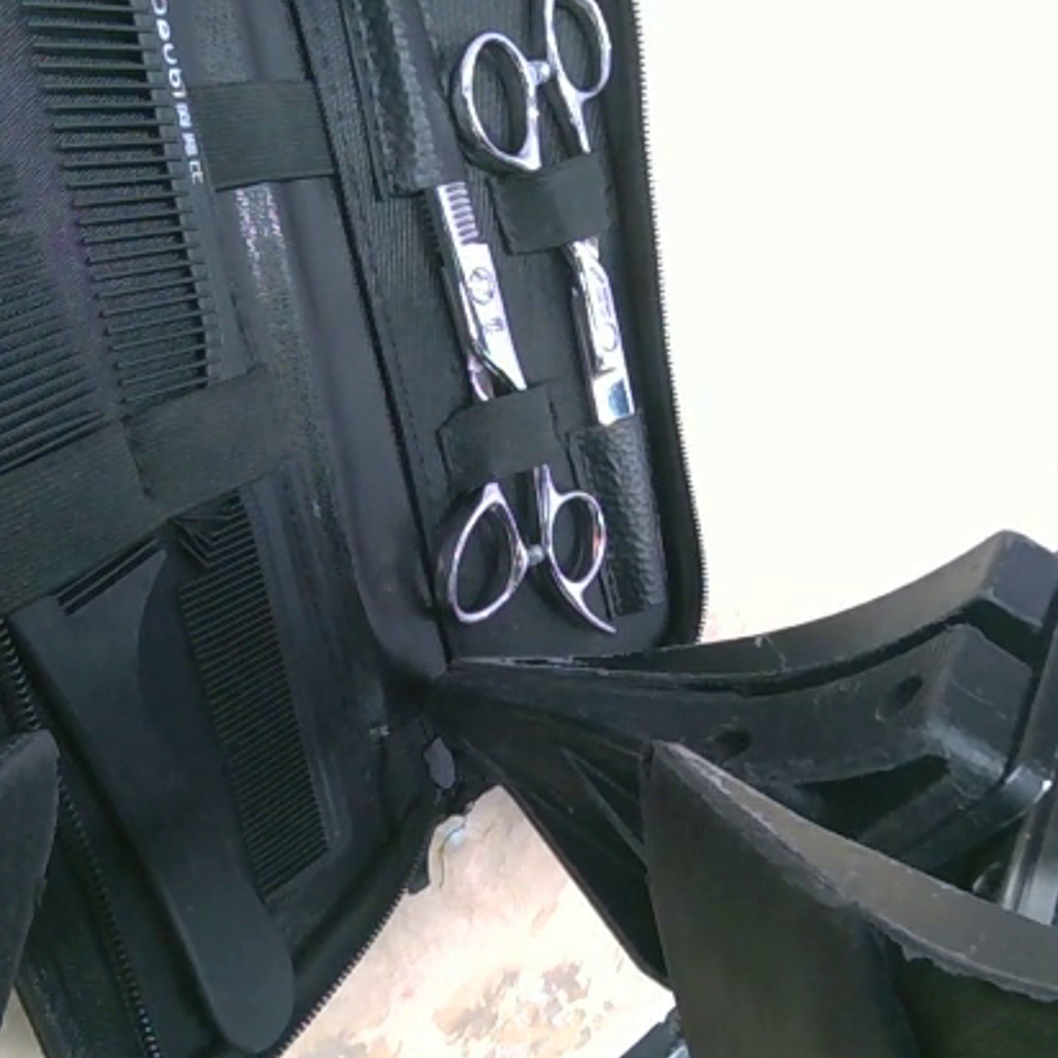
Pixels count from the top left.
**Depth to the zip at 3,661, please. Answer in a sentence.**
The camera is 5.7 in from the zip at 3,661.

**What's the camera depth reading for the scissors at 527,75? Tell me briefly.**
Roughly 8.8 in.

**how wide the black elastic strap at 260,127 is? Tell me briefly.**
Just about 0.7 in.

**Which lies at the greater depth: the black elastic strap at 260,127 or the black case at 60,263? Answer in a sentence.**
That's the black elastic strap.

